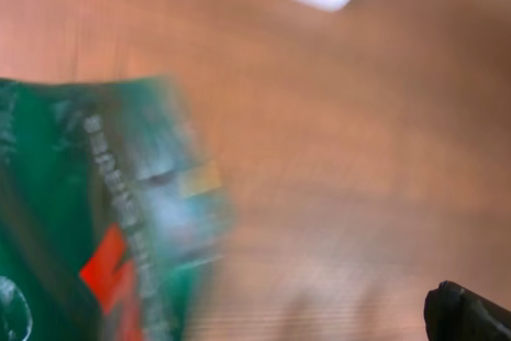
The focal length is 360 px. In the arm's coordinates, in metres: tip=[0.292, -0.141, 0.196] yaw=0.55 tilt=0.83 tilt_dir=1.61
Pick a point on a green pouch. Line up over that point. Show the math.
Green pouch: pixel (14, 212)
Spot straight below the gripper: (134, 274)
Offset right in the picture ≈ -0.085 m
Offset up in the picture ≈ 0.041 m
Picture right, in the arm's axes = (cos(yaw), sin(yaw)) = (cos(0.55), sin(0.55)) = (0.853, 0.523)
Picture up, in the arm's axes = (-sin(yaw), cos(yaw)) = (-0.523, 0.853)
Move = offset right × picture right + offset up × picture up = -0.085 × (0.853, 0.523) + 0.041 × (-0.523, 0.853) = (-0.094, -0.009) m
New position = tip + move = (0.292, -0.141) + (-0.094, -0.009) = (0.198, -0.150) m
Length of the move = √((-0.094)² + (-0.009)²) = 0.094 m
Already lined up (within 0.02 m)? 0.094 ≥ 0.02, so no
